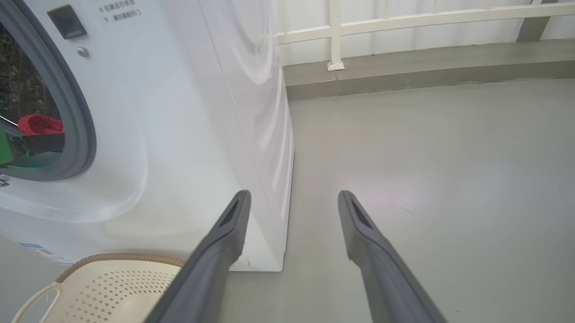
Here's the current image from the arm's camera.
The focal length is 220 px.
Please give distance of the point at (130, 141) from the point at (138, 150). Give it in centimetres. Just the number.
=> 1.3
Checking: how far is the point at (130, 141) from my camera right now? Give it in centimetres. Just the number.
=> 24.8
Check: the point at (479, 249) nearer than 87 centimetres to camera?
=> yep
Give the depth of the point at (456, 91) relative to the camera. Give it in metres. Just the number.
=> 0.882
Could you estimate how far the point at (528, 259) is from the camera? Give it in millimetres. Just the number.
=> 410
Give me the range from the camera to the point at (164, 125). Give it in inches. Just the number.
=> 8.2
